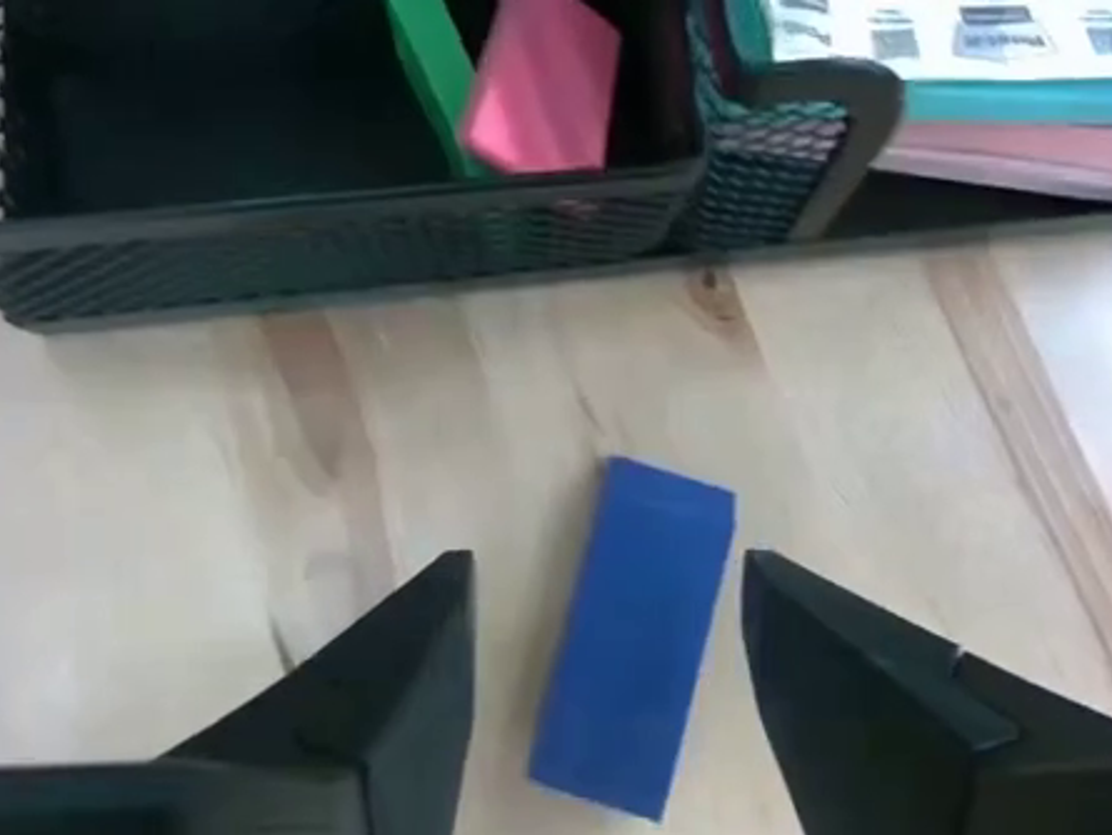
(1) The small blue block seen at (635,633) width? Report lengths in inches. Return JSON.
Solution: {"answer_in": 0.8}
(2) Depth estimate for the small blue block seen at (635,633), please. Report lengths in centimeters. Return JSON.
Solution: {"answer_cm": 11.7}
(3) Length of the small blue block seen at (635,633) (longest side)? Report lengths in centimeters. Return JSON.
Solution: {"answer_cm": 4.8}
